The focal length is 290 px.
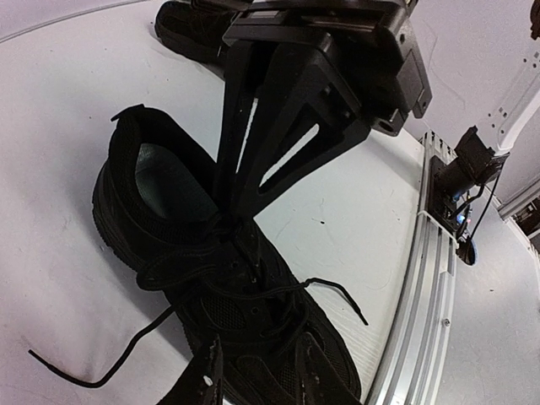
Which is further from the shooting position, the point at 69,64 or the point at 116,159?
the point at 69,64

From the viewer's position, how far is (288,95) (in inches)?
4.07

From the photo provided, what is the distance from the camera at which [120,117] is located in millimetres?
162

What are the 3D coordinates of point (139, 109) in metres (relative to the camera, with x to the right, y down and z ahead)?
(-0.079, -0.057, 0.167)

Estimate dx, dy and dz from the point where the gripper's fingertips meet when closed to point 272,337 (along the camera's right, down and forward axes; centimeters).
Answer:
(0.5, 3.3, 6.5)

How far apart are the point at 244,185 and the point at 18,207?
0.745 ft

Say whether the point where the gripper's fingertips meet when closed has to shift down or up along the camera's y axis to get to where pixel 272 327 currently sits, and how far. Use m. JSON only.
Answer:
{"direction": "down", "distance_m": 0.027}

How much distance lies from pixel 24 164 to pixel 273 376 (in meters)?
0.29

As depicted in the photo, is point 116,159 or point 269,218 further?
point 269,218

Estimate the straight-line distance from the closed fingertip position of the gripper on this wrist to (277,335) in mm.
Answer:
74

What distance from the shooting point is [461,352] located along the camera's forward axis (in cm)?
28.2

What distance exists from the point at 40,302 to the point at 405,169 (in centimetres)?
56.0

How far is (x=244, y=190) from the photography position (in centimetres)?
12.8

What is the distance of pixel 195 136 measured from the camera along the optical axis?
330 millimetres

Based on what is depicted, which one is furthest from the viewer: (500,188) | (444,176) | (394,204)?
(500,188)

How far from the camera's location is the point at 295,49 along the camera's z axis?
10.1cm

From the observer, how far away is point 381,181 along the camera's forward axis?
429mm

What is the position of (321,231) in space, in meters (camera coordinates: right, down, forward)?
(0.067, 0.039, 0.322)

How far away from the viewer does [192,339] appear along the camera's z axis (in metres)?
0.17

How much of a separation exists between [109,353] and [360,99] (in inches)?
9.18

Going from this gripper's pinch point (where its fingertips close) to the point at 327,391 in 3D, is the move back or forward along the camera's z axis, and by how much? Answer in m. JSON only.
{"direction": "back", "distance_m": 0.035}

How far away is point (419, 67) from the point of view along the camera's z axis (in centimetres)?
9.9

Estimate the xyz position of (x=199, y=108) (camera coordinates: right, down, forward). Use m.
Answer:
(-0.083, -0.117, 0.361)

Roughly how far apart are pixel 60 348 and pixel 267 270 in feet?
0.56

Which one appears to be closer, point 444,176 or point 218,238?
point 218,238

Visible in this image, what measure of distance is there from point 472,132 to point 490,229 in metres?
0.27

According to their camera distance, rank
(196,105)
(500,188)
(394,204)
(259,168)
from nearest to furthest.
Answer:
1. (259,168)
2. (196,105)
3. (394,204)
4. (500,188)
